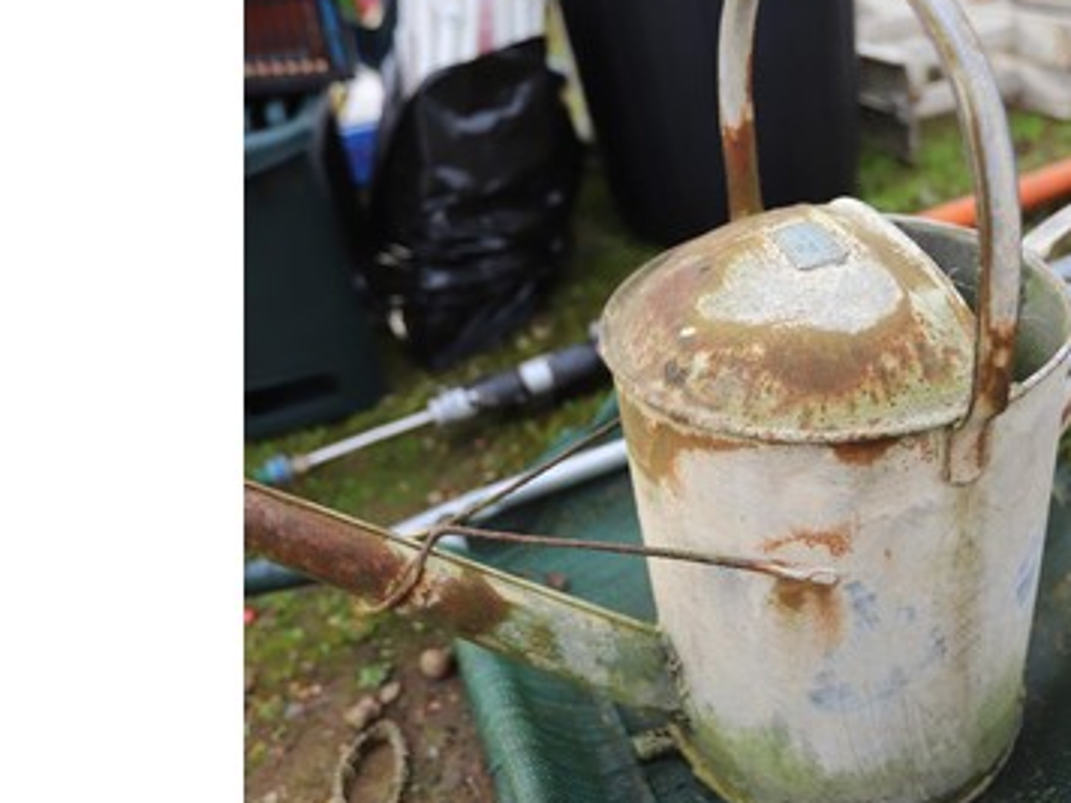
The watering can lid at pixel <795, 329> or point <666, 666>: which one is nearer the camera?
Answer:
The watering can lid at pixel <795, 329>.
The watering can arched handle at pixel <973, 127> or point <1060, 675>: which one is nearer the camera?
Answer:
The watering can arched handle at pixel <973, 127>.
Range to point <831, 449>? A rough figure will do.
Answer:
0.76 m.
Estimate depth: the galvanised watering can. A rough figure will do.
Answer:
0.77 m.
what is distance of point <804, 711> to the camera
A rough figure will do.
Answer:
0.87 m.
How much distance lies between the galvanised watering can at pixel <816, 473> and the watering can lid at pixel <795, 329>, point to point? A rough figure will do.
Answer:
0.08 m.
